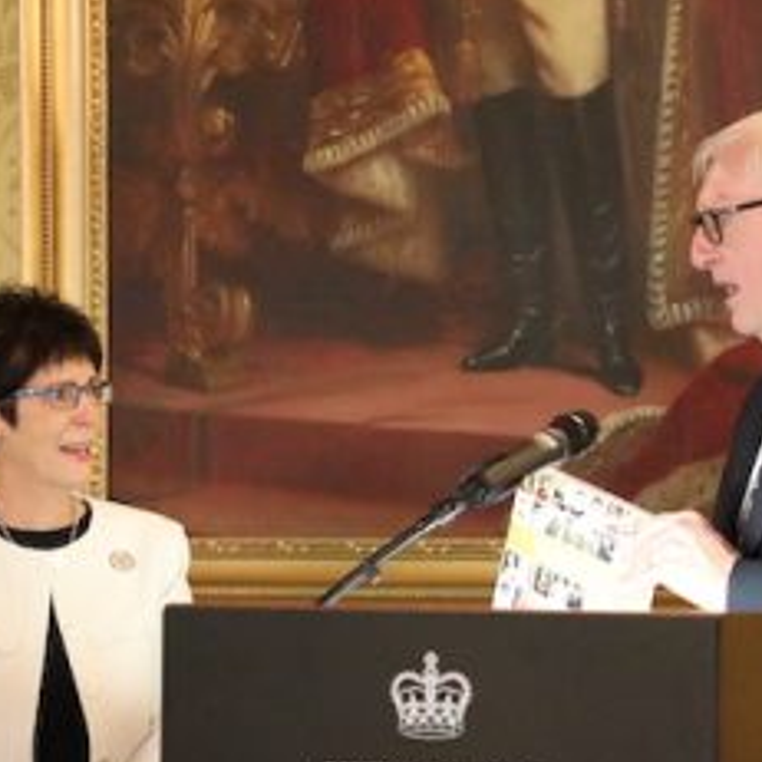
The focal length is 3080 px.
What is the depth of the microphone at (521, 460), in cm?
394.9
